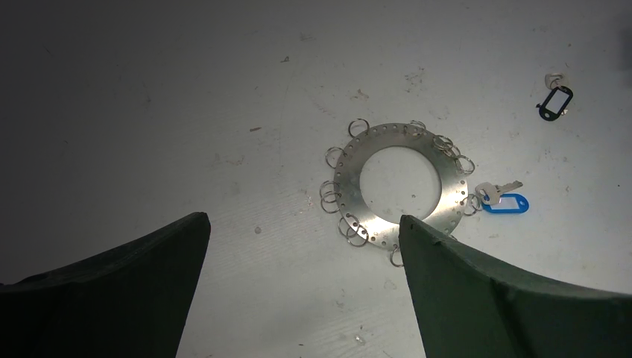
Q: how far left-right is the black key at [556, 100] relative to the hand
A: 28.5 centimeters to the right
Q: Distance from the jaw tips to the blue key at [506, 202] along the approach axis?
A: 12.1 centimeters
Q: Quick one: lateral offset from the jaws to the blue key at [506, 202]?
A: 21.0 centimeters to the right
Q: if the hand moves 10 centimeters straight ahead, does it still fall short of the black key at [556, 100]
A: yep
